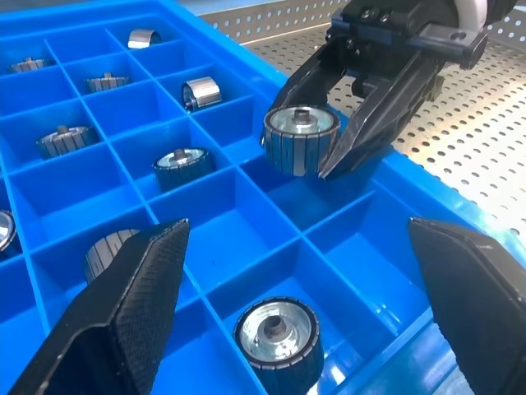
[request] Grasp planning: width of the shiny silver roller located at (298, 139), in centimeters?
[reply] About 3.6 centimeters, judging by the image.
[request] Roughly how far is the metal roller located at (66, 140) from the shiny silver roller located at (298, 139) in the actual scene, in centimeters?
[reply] Somewhere around 14.8 centimeters.
